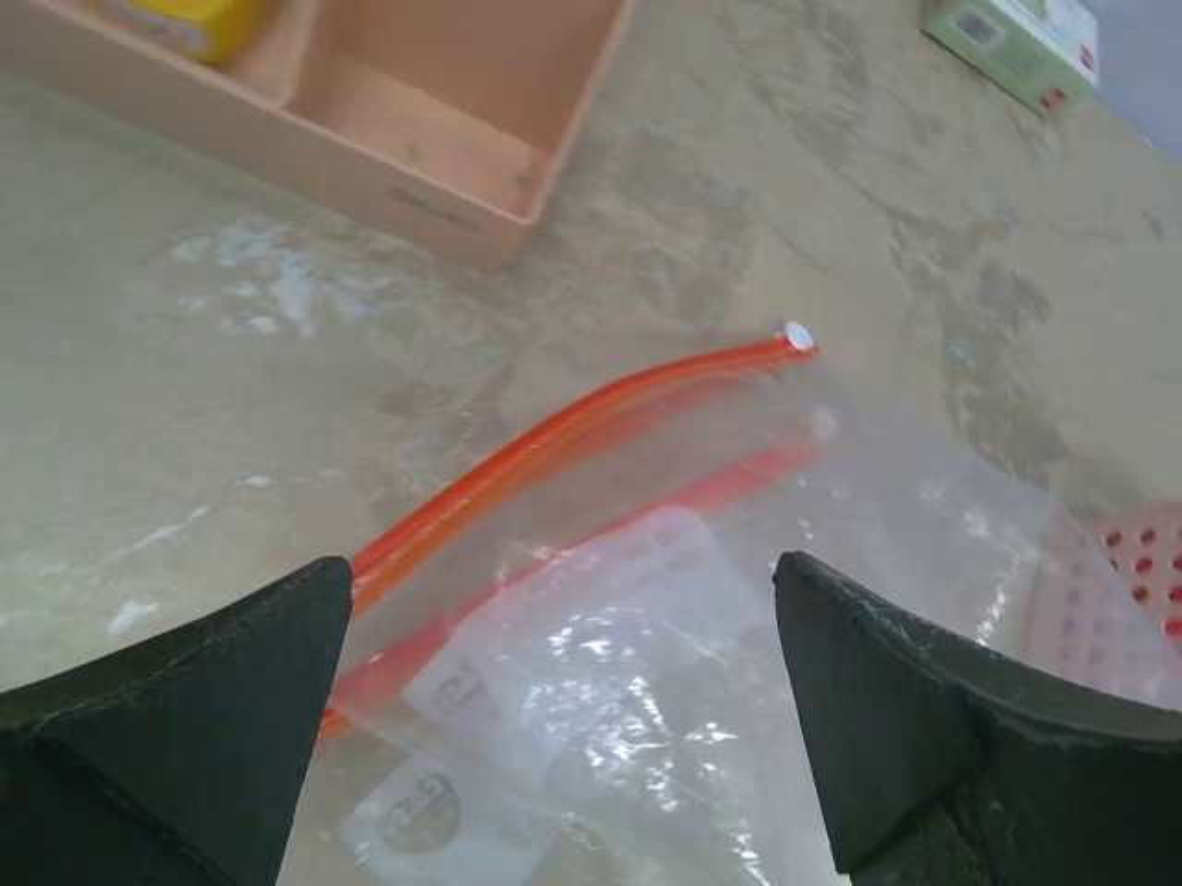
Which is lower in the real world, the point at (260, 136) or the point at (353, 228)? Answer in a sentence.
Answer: It's the point at (353, 228).
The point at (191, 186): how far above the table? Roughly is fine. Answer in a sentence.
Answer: It's 0 in up.
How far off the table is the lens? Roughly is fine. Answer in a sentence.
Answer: The camera is at 10 in.
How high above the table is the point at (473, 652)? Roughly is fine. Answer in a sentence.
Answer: It's 1 in up.
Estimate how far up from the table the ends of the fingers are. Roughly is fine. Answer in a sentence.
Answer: The tips are 4 in up.
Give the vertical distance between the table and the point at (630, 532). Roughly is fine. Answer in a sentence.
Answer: It's 1 in up.
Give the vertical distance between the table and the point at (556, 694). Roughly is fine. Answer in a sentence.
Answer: Its height is 1 in.
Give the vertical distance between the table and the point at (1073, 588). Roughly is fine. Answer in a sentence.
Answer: It's 1 in up.
